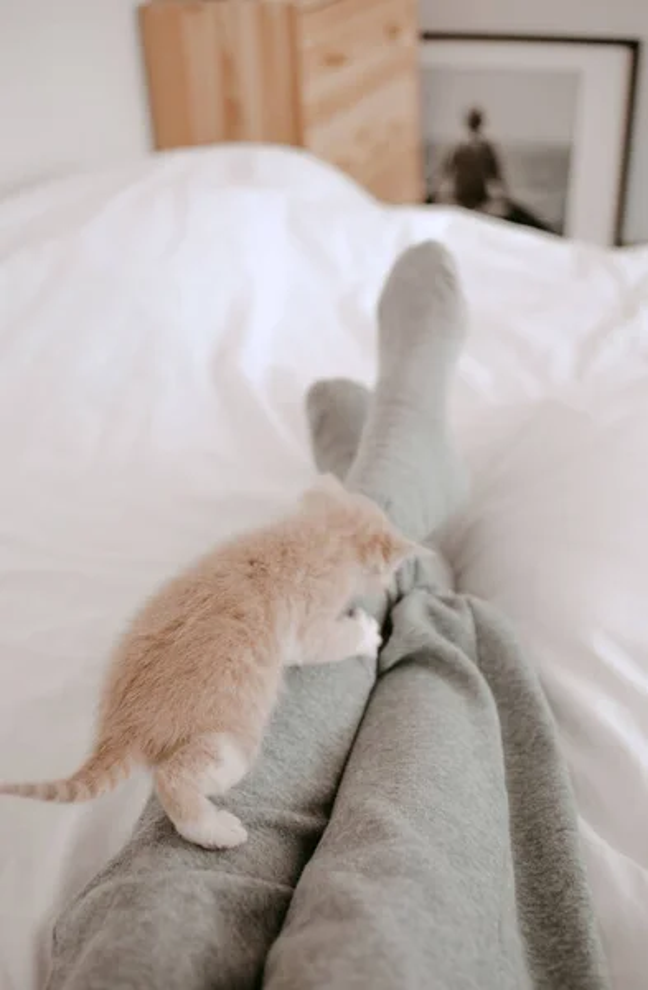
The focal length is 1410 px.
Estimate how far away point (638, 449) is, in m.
1.541
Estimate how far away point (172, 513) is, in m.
1.676
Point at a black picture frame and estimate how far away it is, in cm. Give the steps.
Pixel: (574, 42)
Edge pixels: (421, 32), (630, 142)
Size in pixels = sqrt((630 - 421)**2 + (142 - 32)**2) = 236 px
Real size ~ 52.0 cm
Distance = focal length * real size / size in pixels = 1410 * 52.0 / 236 = 310.7 cm
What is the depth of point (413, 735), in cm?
129.7
